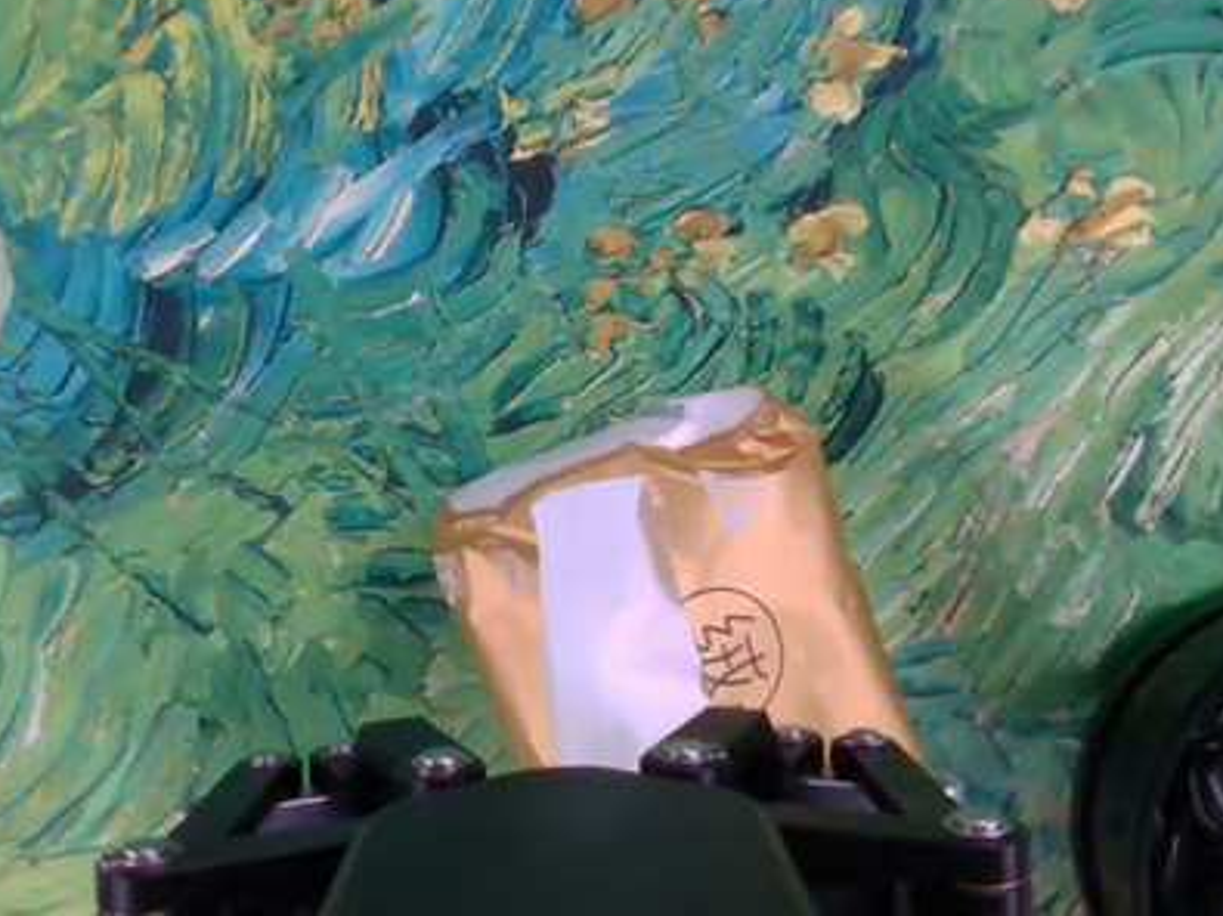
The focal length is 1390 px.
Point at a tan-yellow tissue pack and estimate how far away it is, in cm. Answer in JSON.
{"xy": [645, 574], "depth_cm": 30.8}
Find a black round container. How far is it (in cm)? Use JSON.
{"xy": [1168, 741], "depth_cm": 33.7}
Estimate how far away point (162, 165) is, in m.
0.375
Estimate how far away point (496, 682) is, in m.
0.338
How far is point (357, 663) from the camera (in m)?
0.376
